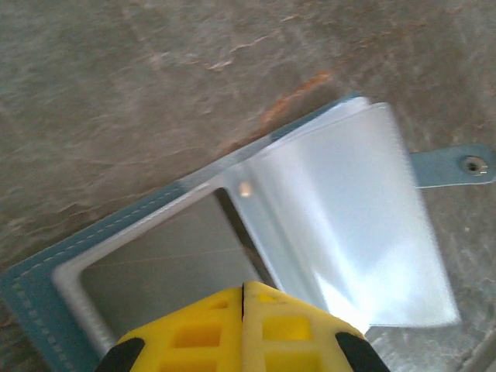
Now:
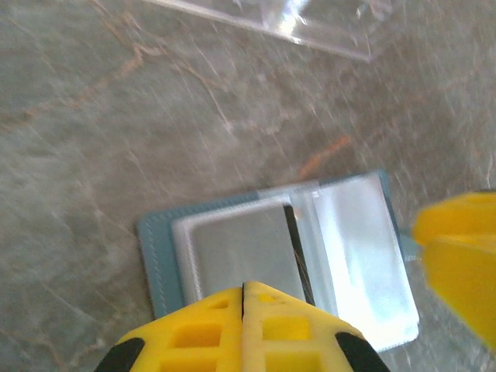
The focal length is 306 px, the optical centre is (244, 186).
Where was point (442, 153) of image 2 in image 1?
[449, 90]
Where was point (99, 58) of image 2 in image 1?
out of view
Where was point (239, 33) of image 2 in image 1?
out of view
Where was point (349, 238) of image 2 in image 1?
[331, 201]
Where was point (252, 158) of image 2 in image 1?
[192, 103]
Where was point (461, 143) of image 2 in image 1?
[472, 79]
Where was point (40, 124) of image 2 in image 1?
out of view
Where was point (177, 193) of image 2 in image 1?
[77, 155]
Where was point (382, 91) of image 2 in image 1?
[374, 13]
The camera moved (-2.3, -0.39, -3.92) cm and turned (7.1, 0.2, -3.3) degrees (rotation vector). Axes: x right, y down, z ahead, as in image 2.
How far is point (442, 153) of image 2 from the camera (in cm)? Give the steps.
Same point in image 1: (449, 90)
Lens distortion: small
Corrected for the turn = (449, 90) rotated by (-7.1, -0.2, 3.3) degrees = (446, 142)
Parallax in y = 142 - 153 = -11 px
Pixels from centre = 142 - 186 = -44 px
Depth = (focal length · move down - pixels from centre · move ahead) / parallax = (306 · (-0.39) - (-44) · (-3.92)) / (-11) = (-119.34 - 172.48) / (-11) = -291.82 / (-11) = 26.5 cm
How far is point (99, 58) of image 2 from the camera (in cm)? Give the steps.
Same point in image 1: out of view, so can't triangulate
Estimated depth ≈ 12.8 cm
